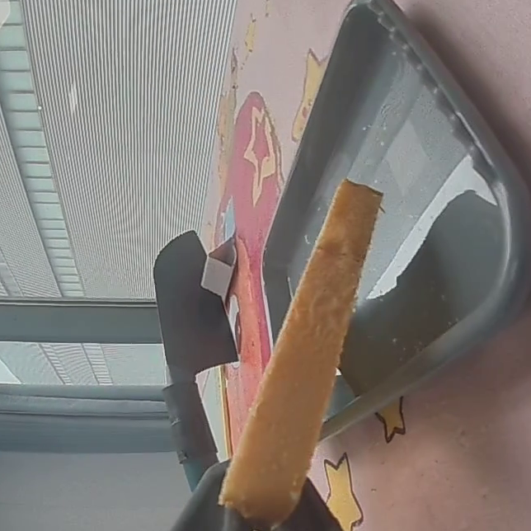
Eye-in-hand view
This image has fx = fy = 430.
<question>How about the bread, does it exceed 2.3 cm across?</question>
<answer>No.</answer>
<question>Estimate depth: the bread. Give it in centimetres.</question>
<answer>7.5</answer>
